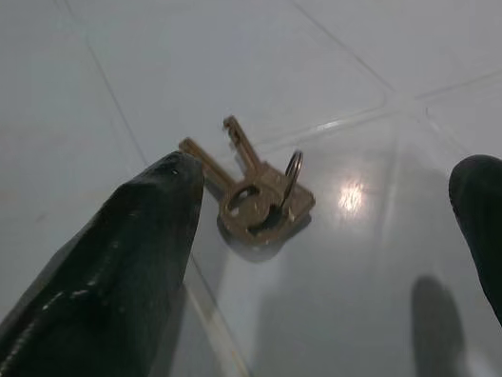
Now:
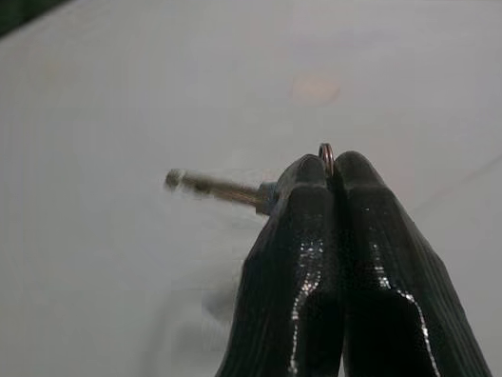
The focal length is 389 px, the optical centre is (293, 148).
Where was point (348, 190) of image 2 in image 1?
on the gripper
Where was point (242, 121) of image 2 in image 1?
out of view
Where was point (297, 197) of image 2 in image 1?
on the gripper
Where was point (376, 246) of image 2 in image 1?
on the gripper
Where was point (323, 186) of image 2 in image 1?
on the gripper
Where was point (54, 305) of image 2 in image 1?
[165, 69]
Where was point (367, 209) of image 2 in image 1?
on the gripper
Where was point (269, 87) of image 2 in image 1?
out of view
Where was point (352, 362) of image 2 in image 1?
on the gripper
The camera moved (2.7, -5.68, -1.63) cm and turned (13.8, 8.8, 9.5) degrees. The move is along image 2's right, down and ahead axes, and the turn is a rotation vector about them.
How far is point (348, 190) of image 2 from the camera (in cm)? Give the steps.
Same point in image 1: it moves with the camera, so can't triangulate
Estimated depth ≈ 7.5 cm
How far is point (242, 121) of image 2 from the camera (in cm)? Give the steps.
Same point in image 1: out of view, so can't triangulate
Estimated depth ≈ 32.5 cm
